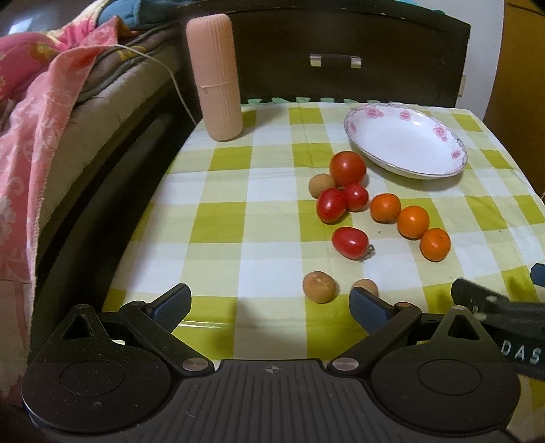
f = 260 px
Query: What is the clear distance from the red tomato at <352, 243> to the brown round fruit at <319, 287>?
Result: 0.033 m.
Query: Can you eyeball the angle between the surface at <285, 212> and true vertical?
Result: 90°.
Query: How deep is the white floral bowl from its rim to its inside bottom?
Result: 0.028 m.
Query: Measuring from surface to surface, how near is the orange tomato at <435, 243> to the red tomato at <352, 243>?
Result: 0.053 m.
